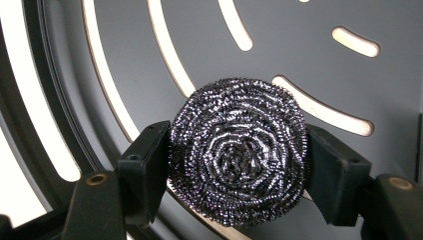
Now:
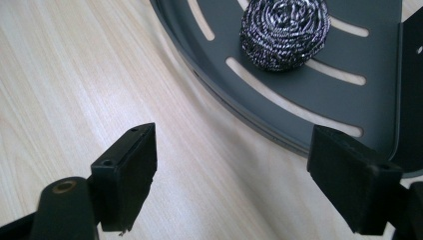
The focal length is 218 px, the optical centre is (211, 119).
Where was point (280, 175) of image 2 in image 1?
out of view
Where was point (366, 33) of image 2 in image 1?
[369, 128]
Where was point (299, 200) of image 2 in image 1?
out of view
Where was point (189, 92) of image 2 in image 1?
hidden
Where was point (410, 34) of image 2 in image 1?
out of view
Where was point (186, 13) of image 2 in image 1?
[100, 101]
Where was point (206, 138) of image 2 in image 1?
out of view
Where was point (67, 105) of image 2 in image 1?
out of view
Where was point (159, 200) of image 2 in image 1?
out of view
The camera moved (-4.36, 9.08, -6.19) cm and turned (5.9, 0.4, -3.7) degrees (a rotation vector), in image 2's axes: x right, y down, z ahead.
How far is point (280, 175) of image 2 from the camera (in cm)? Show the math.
In image 1: out of view, so can't triangulate
Depth ≈ 16.3 cm
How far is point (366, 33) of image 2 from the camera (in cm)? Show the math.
In image 1: (369, 128)
Lens distortion: small
With the camera's turn undone = (369, 128) rotated by (-5.9, -0.4, 3.7) degrees = (367, 161)
Shift in y = 161 - 33 = 128 px
Pixels from centre = 161 - 119 = 42 px
Depth = (focal length × move down - pixels from centre × move ahead) / shift = (218 × 9.08 - 42 × (-6.19)) / 128 = (1979.44 - (-259.98)) / 128 = 2239.42 / 128 = 17.5 cm
